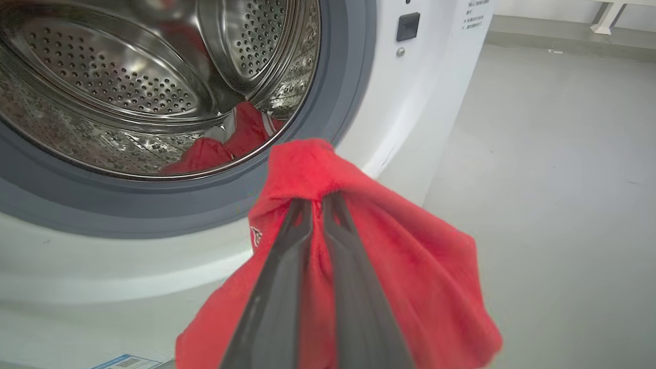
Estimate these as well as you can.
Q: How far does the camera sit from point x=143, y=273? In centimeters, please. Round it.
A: 30
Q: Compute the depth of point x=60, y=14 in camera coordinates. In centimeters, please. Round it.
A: 37
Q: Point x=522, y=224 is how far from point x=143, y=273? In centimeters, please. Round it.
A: 77
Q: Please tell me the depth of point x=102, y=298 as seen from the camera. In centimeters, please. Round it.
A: 28
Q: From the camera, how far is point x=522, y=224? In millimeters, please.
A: 642
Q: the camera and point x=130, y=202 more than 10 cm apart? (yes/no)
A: yes
